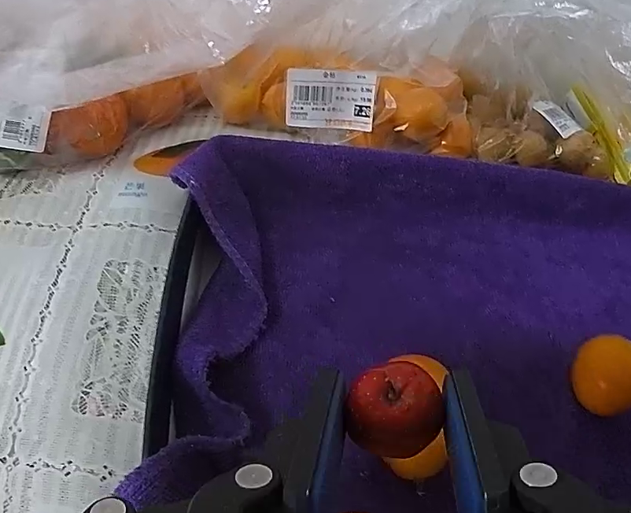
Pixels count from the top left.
The camera is separated from pixel x=451, y=291 by 21.7 centimetres.
Measured from the camera, pixel x=525, y=45 is 24.8 centimetres away.
Relative to the camera, pixel x=73, y=507 sits at a depth of 13.4 centimetres.
Along the camera's viewing axis, pixel x=261, y=205 is 23.0 centimetres out.
Given pixel x=535, y=315 and pixel x=503, y=67, the farther one from the lens is pixel x=503, y=67.
As the crow flies, pixel x=73, y=507 to pixel x=535, y=315 is 21.2 centimetres.
From pixel x=451, y=291 to pixel x=525, y=45 it is 15.8 centimetres.
